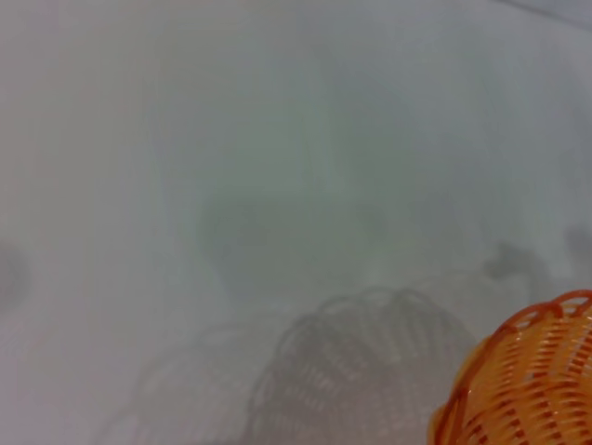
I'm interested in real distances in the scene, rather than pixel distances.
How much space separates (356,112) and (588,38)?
18.33 inches

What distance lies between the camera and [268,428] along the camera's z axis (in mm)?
246

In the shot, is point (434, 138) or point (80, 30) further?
point (434, 138)

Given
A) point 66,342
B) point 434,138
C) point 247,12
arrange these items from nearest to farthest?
point 66,342 → point 247,12 → point 434,138

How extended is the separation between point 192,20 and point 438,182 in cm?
19.4

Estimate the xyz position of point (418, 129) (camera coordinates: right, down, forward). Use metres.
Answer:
(0.087, -0.065, 0.402)

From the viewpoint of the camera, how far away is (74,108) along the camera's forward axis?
0.25 metres

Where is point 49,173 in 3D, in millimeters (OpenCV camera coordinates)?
(-99, -20, 229)

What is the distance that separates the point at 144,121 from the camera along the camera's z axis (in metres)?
0.27

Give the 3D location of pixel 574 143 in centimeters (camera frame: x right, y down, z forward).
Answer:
(26.7, -7.6, 55.2)

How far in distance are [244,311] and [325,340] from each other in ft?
0.16

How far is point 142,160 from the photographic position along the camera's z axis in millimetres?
257

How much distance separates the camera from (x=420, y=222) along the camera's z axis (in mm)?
366

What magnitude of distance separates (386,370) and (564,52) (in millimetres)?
477

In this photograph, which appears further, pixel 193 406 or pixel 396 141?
pixel 396 141

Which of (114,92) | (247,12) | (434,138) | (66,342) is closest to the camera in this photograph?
(66,342)

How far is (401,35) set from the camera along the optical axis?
43.2 cm

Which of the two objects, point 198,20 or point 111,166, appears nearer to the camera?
point 111,166

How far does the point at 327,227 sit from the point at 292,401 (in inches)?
3.85

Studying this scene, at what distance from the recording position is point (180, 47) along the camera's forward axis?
29.6 centimetres

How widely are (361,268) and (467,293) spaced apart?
3.64 inches

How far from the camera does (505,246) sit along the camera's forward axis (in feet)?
1.37

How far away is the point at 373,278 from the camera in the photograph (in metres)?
0.32
